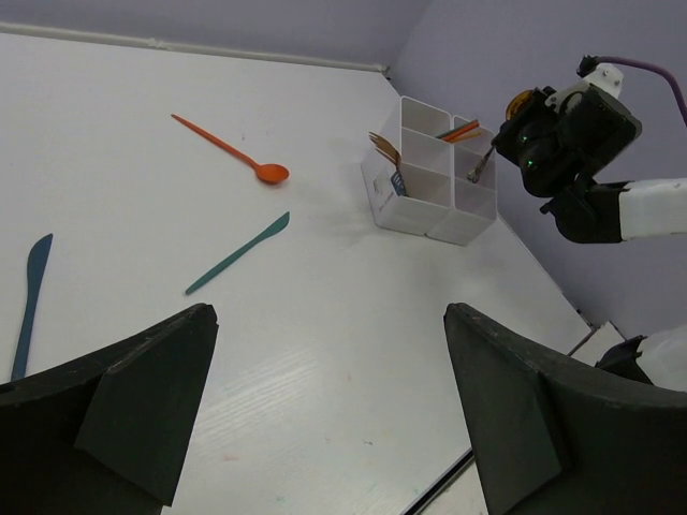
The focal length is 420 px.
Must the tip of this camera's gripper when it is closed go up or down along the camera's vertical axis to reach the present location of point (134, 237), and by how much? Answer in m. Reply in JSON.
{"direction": "up", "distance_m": 0.043}

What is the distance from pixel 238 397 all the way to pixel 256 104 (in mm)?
469

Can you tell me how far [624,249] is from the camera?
2.414 feet

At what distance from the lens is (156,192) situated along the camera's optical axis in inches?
18.94

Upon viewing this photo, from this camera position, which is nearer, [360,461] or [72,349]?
[72,349]

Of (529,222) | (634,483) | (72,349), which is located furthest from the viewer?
(529,222)

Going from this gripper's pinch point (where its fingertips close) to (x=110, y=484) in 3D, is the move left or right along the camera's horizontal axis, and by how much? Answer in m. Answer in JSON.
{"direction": "left", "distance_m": 0.042}

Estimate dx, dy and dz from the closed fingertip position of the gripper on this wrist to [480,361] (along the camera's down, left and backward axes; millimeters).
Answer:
(11, -43, 35)

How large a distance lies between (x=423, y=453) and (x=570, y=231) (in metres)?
0.298

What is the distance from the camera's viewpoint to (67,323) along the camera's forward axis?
0.360 meters

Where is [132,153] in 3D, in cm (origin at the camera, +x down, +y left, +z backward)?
(-13.1, 25.5, -49.7)

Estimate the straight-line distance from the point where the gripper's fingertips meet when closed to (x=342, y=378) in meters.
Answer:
0.326

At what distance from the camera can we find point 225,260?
47.1 cm

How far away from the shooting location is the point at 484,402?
11.1 cm

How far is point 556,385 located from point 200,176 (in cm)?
51.9

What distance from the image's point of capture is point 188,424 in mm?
124

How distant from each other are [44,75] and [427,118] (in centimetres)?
51.2

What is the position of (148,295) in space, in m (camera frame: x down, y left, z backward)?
(0.031, 0.193, -0.408)

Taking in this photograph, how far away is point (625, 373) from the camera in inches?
18.85

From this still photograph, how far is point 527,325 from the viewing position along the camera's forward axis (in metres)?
0.669

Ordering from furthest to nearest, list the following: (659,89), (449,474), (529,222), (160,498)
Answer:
(529,222) → (659,89) → (449,474) → (160,498)

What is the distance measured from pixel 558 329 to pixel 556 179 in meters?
0.326

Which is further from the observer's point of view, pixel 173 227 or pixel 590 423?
pixel 173 227

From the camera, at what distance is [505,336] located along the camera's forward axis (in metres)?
0.107

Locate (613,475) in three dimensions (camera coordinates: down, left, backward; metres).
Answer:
(0.031, -0.039, -0.061)

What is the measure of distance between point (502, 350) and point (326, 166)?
0.591 m

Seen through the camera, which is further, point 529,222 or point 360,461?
point 529,222
